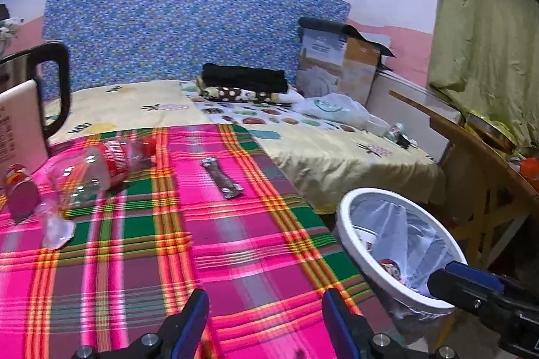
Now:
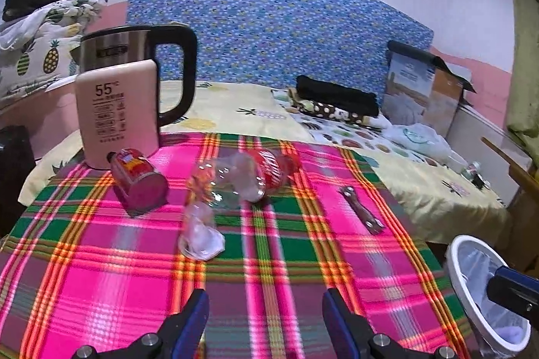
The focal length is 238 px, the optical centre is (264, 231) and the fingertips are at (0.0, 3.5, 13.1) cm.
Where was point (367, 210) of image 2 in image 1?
[226, 177]
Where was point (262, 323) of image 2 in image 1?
[92, 298]
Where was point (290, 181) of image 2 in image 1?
[151, 164]
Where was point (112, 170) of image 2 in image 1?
[6, 186]
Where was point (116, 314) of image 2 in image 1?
[0, 305]
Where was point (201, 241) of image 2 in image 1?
[55, 233]
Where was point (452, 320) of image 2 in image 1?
[335, 281]
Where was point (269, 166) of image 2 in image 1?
[112, 153]
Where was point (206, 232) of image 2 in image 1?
[61, 224]
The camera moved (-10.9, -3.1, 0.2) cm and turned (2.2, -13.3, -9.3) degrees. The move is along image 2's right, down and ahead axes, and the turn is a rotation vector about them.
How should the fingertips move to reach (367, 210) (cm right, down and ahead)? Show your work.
Same point in image 1: (226, 177)
Lens distortion: too large to triangulate
Estimated depth ~ 30.4 cm
Right of the camera ~ 14.1 cm
Down from the camera ~ -2.9 cm
Offset = (right, down, depth) - fingertips = (14.1, -2.9, 30.4) - (0.0, 3.5, 13.1) = (14.1, -6.4, 17.3) cm
Between the fingers? no
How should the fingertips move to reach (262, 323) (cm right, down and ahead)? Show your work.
Same point in image 1: (92, 298)
Lens distortion: too large to triangulate
Estimated depth ~ 17.8 cm
Right of the camera ~ -0.1 cm
Down from the camera ~ 7.2 cm
Offset = (right, down, depth) - fingertips = (-0.1, 7.2, 17.8) - (0.0, 3.5, 13.1) = (-0.1, 3.7, 4.7) cm
Between the fingers? no
